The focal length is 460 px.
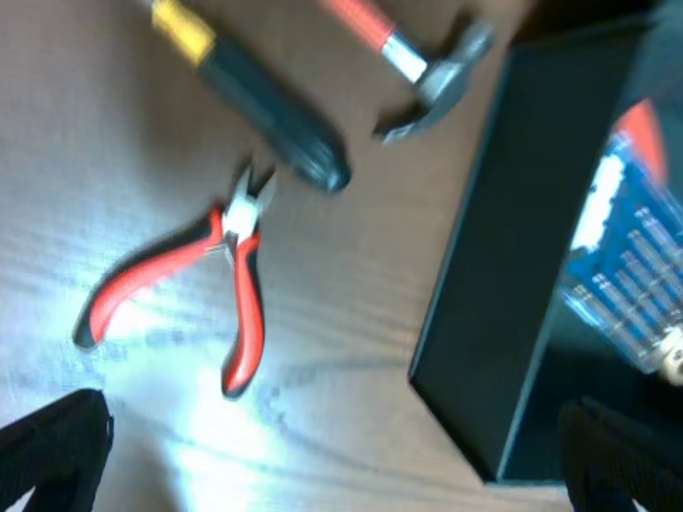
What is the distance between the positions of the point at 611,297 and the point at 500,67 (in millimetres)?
132

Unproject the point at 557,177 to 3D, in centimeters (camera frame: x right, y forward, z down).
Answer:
(8.2, 17.7, -3.0)

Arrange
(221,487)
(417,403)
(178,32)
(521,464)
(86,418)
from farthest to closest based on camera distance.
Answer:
(417,403) → (221,487) → (521,464) → (178,32) → (86,418)

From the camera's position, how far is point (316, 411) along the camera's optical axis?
246 mm

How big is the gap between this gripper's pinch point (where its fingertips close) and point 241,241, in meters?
0.119

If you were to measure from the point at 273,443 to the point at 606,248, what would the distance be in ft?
0.656

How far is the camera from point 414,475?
0.279 meters

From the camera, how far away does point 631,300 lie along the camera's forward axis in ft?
0.807

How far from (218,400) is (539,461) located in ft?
0.498

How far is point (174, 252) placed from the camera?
0.193 m

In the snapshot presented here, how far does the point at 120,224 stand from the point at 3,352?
7.5 centimetres

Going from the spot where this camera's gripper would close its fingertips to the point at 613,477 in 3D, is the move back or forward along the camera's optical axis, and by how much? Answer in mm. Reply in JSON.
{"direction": "back", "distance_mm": 17}

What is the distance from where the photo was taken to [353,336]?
240 millimetres

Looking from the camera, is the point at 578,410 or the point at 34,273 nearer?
the point at 578,410

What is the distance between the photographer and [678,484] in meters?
0.064

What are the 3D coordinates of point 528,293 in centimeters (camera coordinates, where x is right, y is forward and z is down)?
(7.3, 18.0, 1.5)

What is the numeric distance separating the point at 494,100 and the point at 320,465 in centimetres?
21.4

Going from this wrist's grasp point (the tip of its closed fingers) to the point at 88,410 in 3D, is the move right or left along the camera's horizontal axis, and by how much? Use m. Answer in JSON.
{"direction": "left", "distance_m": 0.047}

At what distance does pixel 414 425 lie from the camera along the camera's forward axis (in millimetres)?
268

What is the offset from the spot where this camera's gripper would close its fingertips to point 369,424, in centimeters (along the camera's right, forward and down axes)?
(1.7, 16.3, 6.0)

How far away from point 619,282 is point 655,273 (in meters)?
0.022

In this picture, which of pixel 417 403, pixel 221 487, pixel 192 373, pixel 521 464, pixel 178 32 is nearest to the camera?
pixel 178 32

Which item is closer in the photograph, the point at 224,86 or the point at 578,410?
the point at 578,410

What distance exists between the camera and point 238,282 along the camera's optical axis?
20.3cm

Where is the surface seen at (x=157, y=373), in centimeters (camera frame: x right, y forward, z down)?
(-8.7, 21.6, 5.5)

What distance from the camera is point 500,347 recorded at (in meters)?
0.193
